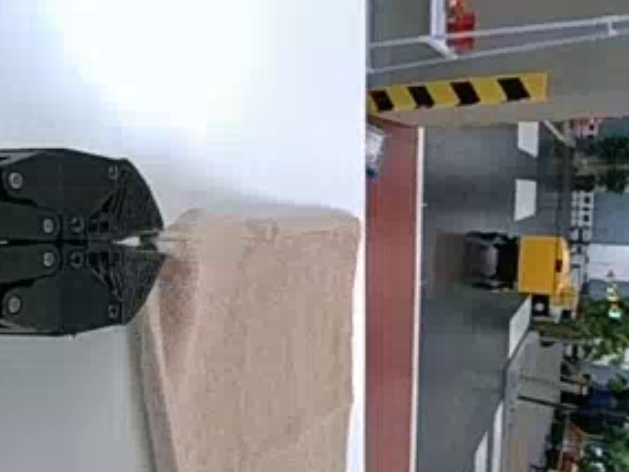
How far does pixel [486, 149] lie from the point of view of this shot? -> It's about 458.5 centimeters away.
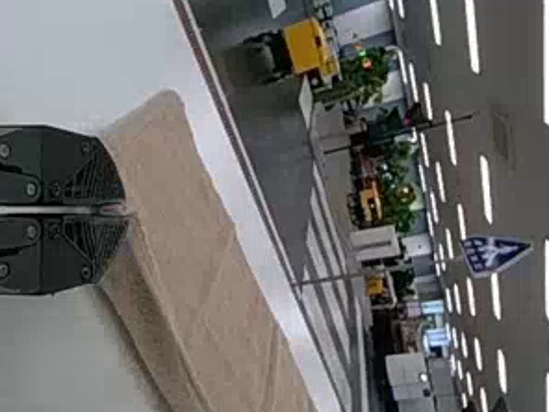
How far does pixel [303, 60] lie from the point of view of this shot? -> It's about 462.2 centimeters away.
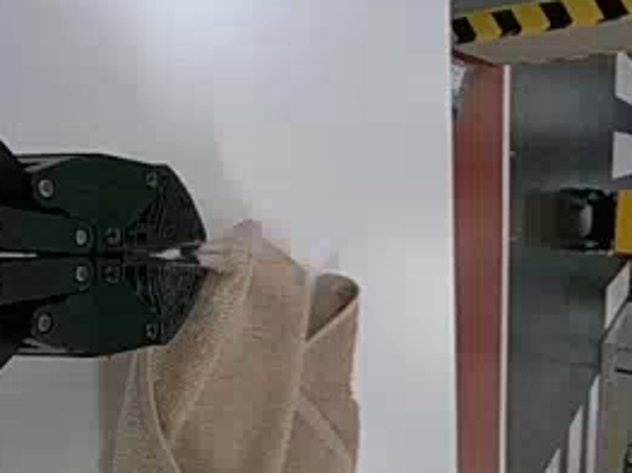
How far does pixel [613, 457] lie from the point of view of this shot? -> It's about 667.3 centimeters away.
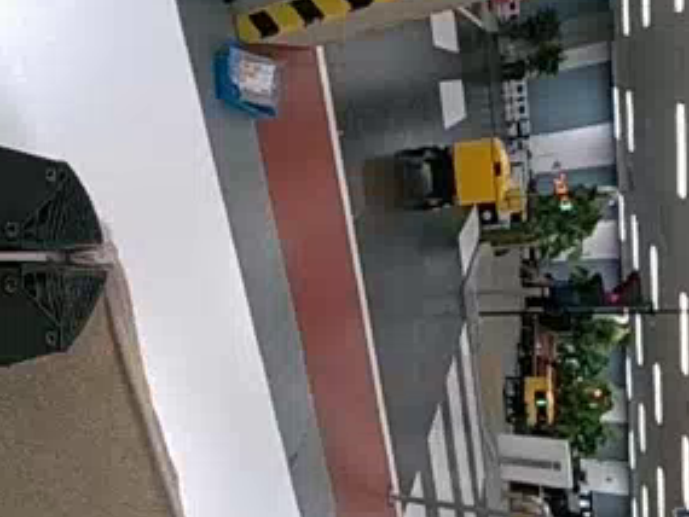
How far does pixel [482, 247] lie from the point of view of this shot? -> It's about 819.7 centimeters away.
